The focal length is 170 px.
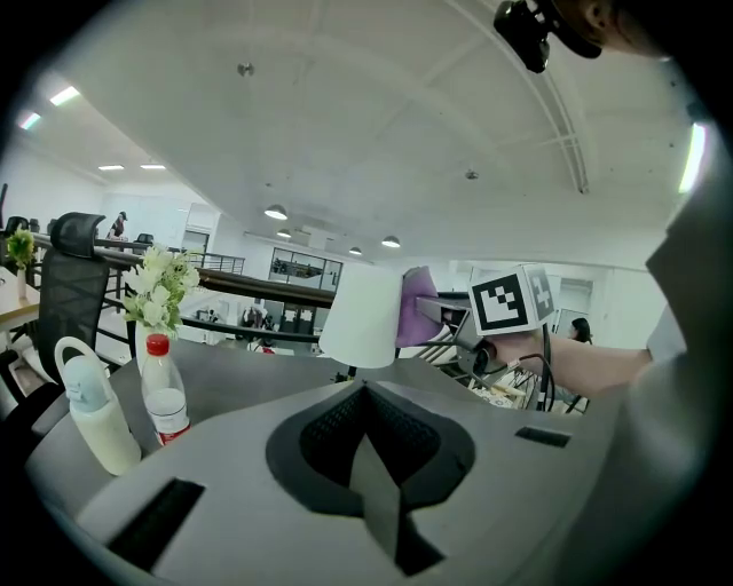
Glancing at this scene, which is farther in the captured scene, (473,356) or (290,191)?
(290,191)

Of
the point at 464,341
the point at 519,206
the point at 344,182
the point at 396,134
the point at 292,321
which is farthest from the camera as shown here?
the point at 292,321

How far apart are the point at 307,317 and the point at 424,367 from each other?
7292 millimetres

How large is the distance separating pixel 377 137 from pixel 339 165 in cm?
106.2

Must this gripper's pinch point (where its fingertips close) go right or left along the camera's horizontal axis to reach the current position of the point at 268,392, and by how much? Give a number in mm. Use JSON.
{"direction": "left", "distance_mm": 278}

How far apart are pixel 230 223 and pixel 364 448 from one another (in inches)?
249.97

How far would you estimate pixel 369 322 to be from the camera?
289 mm

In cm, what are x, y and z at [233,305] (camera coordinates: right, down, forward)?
(-465.2, 44.4, 513.8)

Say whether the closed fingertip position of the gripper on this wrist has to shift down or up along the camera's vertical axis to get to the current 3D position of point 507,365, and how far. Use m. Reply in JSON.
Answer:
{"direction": "down", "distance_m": 0.039}

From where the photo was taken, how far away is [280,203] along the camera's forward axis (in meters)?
4.449

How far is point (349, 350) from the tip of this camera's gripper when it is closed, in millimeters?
180

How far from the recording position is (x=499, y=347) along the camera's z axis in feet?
0.566

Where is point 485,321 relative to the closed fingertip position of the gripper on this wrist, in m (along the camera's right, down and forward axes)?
(0.124, -0.021, 0.059)

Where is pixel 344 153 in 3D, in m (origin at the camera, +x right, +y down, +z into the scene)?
(-0.434, -2.690, 2.804)

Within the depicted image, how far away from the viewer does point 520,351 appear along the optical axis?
155mm

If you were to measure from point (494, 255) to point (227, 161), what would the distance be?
18.653ft

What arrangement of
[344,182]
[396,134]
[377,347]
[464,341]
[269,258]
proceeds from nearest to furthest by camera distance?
[464,341]
[377,347]
[396,134]
[344,182]
[269,258]

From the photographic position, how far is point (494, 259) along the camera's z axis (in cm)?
315.9

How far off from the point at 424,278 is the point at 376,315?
109 millimetres

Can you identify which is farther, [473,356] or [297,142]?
[297,142]

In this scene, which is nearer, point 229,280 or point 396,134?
point 229,280

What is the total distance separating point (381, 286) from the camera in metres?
0.295

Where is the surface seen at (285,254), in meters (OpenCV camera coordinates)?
(-3.306, -1.547, 6.601)

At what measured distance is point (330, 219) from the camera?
5402mm

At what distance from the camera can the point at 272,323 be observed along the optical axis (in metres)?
6.802

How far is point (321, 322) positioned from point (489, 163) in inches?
305.46

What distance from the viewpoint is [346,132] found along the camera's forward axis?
2.285 meters
